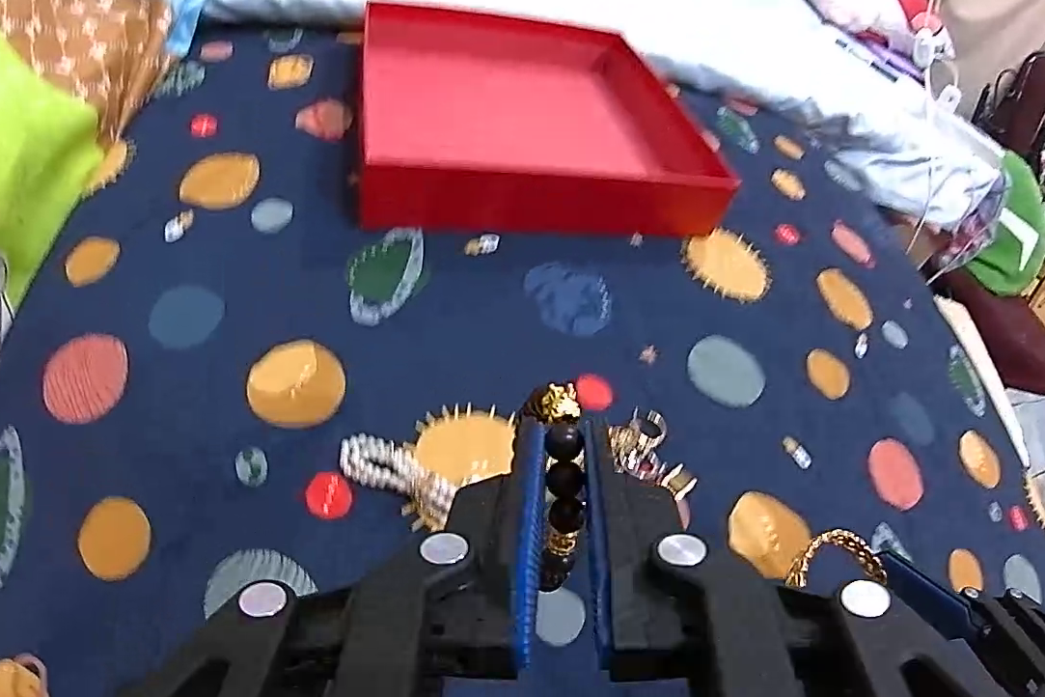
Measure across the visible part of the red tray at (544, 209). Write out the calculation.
True size ~ 25.3 cm
Edge pixels: (361, 114), (703, 132)
Size in pixels = sqrt((703 - 361)**2 + (132 - 114)**2) = 342 px
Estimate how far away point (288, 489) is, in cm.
21.2
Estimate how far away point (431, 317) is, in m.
0.298
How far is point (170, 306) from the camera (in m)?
0.249
